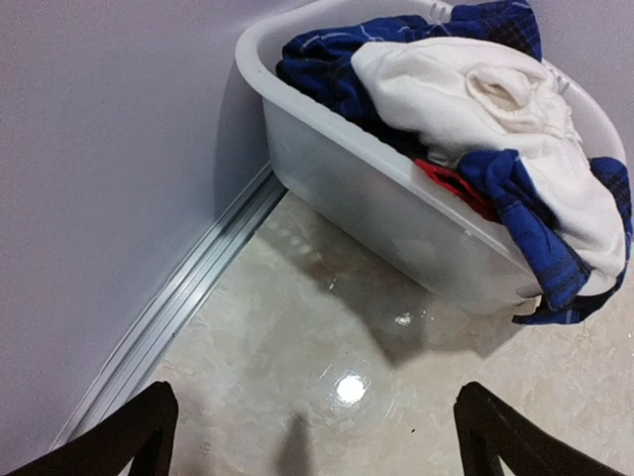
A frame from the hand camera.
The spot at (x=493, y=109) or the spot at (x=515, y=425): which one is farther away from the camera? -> The spot at (x=493, y=109)
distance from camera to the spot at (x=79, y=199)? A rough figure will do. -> 7 inches
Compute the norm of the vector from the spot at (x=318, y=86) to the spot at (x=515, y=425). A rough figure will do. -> 8 inches
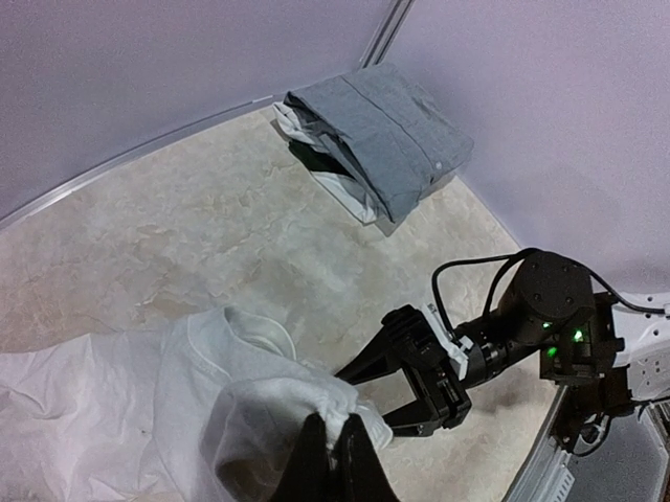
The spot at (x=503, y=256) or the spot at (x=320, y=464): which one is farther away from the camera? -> The spot at (x=503, y=256)
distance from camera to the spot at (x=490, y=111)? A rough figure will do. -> 23 inches
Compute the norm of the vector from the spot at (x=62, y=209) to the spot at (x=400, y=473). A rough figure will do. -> 21 inches
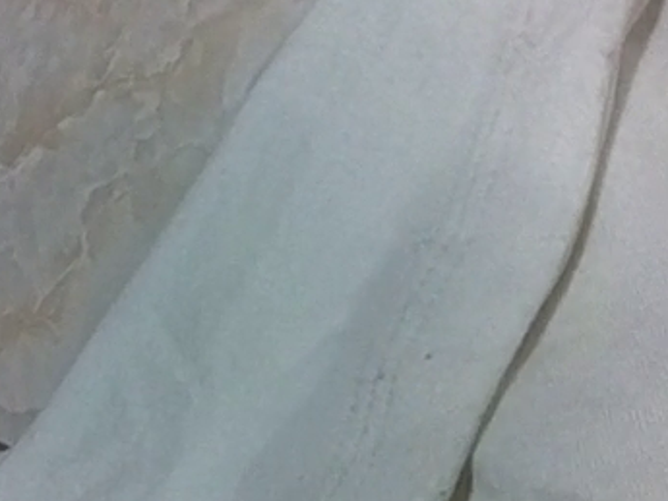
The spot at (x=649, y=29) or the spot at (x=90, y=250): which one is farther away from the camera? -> The spot at (x=90, y=250)
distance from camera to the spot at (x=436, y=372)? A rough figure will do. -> 4 inches
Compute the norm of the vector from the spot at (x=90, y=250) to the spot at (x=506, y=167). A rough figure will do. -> 4 inches
